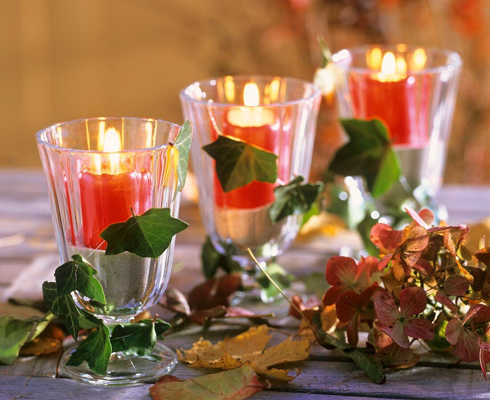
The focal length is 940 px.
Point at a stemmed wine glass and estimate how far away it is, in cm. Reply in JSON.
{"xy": [101, 201], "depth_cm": 50.8}
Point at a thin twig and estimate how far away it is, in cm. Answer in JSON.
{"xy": [283, 295], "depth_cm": 53.7}
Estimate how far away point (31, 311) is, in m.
0.582
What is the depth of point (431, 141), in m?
0.715
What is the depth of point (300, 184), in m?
0.610
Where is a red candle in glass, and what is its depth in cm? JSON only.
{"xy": [259, 137], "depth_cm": 59.9}
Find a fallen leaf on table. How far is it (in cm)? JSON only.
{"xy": [248, 353], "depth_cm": 55.4}
